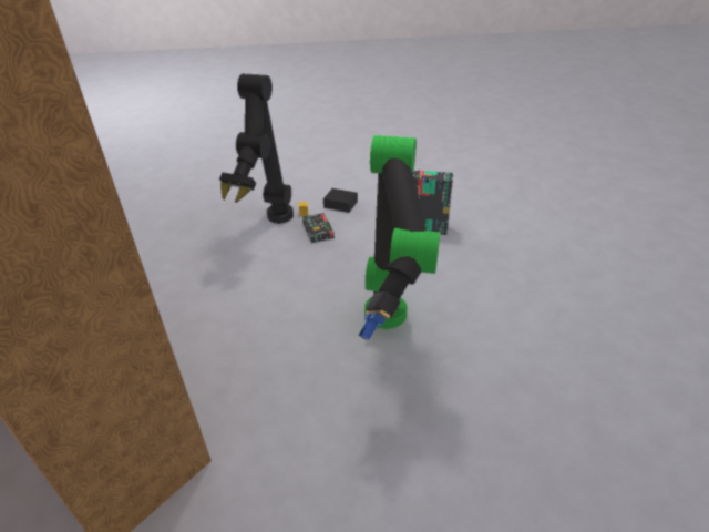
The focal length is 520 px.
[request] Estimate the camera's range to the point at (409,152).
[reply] Close to 1.25 m.
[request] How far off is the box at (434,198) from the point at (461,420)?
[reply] Best guess: 0.80 m.
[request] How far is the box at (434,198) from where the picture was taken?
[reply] Depth: 1.77 m.
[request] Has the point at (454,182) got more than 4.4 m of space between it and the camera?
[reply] No.
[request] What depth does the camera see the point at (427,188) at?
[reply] It's roughly 1.76 m from the lens.
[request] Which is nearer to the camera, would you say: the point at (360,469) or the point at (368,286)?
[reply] The point at (360,469), by the look of it.
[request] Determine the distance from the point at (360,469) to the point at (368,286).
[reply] It comes to 0.48 m.
